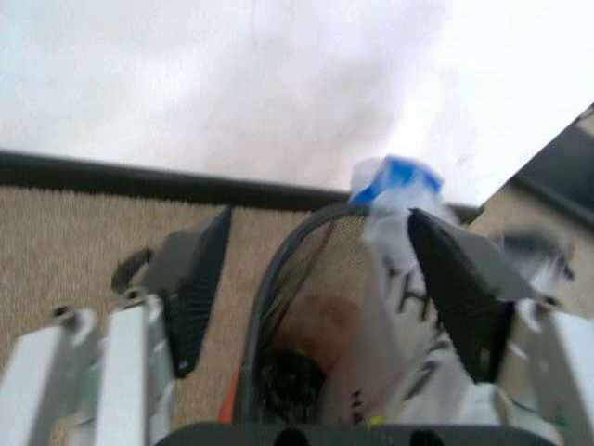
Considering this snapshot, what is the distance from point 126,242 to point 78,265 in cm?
6.3

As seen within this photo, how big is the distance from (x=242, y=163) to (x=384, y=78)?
0.231 meters

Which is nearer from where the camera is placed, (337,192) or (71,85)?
(71,85)

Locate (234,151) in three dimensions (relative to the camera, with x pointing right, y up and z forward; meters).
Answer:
(-0.094, 0.083, 0.460)

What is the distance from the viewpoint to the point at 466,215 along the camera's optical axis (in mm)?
745

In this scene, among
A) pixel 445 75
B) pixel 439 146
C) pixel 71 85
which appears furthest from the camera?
pixel 439 146

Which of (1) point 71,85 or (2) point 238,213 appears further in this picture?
(2) point 238,213

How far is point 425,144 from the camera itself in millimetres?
538

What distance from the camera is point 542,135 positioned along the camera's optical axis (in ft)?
1.948

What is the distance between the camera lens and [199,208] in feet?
1.674

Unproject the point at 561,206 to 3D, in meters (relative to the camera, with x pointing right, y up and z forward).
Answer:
(0.801, 0.041, 0.907)

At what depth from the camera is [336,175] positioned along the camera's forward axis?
21.44 inches

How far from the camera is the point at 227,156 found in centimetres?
46.3

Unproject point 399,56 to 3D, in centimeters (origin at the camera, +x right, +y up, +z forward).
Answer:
(13.8, 16.9, 40.2)

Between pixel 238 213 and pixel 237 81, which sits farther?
pixel 238 213

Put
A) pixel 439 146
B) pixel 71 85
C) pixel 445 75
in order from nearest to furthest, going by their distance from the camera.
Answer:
pixel 71 85 → pixel 445 75 → pixel 439 146

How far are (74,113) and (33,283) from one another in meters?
0.170

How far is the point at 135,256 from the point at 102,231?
5.5 cm

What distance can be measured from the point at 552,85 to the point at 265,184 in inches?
19.54

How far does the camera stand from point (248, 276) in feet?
1.635

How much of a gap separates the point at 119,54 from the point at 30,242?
0.766ft

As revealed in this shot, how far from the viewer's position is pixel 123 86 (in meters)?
0.354

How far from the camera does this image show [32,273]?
1.255ft
